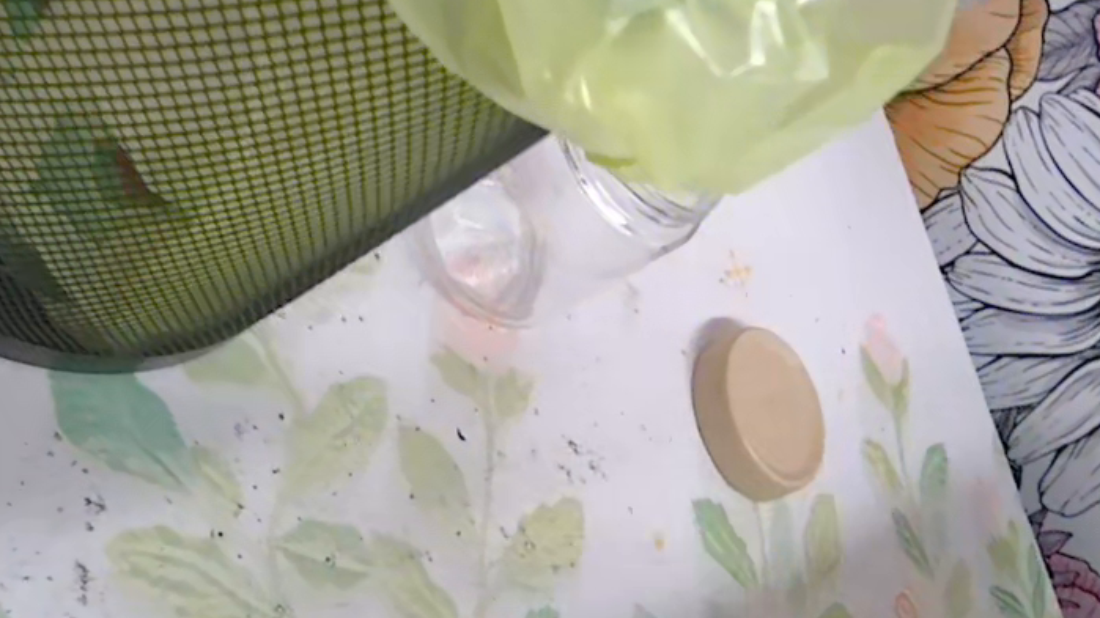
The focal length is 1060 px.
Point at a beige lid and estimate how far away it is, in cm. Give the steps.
Position in the image: (753, 387)
Edge pixels: (738, 330), (780, 497)
Apparent size = √((780 - 738)² + (497 - 330)²) = 172 px
Physical size ≈ 8.1 cm
Depth = focal length · physical size / apparent size = 1060 · 8.1 / 172 = 49.9 cm
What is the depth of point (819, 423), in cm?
55.4
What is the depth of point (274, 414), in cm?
36.2
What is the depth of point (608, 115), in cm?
13.8
